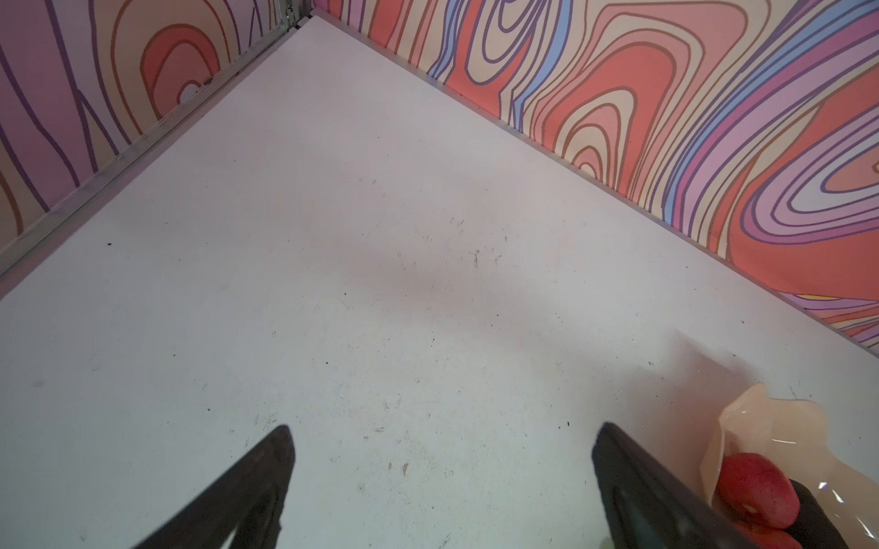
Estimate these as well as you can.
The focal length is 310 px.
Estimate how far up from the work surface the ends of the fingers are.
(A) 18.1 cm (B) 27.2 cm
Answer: A
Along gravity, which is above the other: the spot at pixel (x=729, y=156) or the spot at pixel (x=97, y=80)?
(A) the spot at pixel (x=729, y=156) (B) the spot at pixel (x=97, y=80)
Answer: A
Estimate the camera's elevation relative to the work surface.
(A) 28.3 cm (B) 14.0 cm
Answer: A
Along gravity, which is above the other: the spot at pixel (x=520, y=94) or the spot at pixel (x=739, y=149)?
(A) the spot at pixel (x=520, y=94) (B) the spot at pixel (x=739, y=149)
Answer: B
